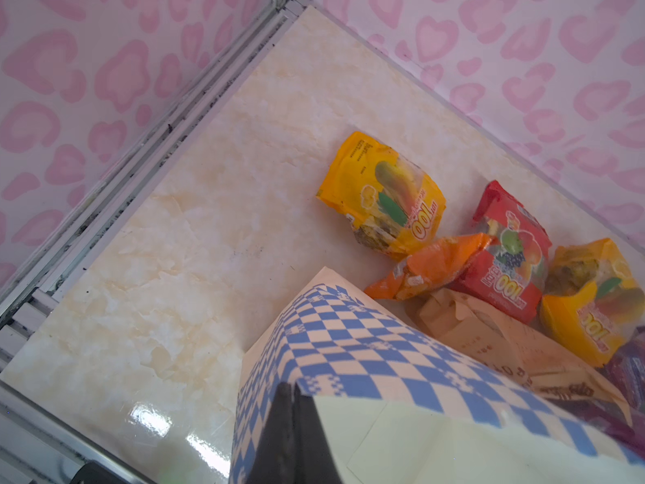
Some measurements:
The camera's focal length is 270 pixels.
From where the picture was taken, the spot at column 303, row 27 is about 51 centimeters away.
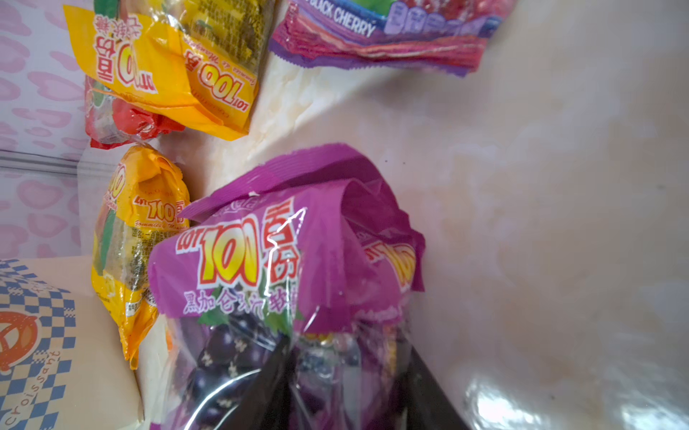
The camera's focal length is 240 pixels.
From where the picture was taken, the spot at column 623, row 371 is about 8 centimeters away.
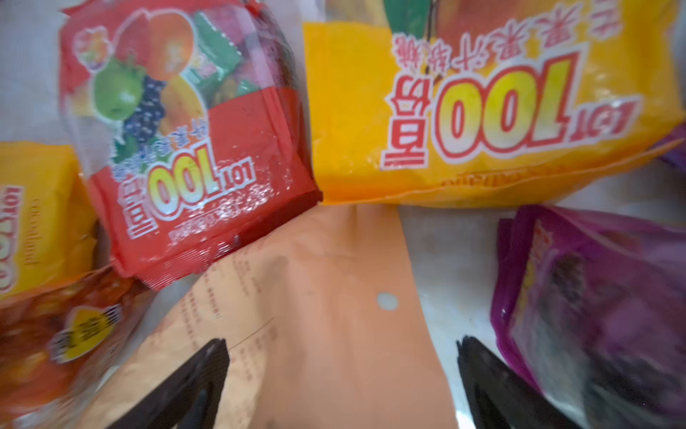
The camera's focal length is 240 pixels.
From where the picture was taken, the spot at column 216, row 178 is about 13 centimeters away.
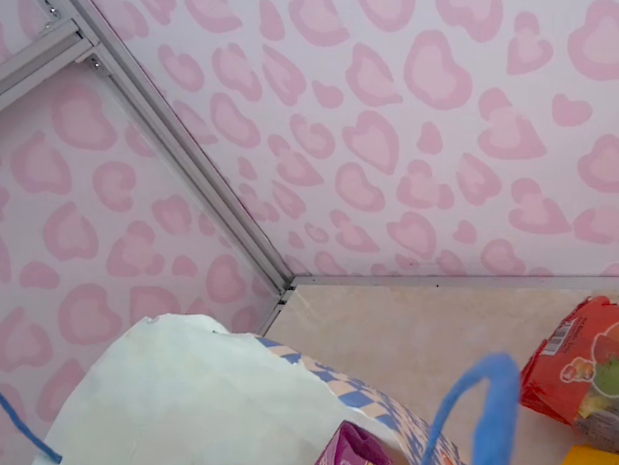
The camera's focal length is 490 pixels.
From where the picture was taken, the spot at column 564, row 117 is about 44 centimeters away.
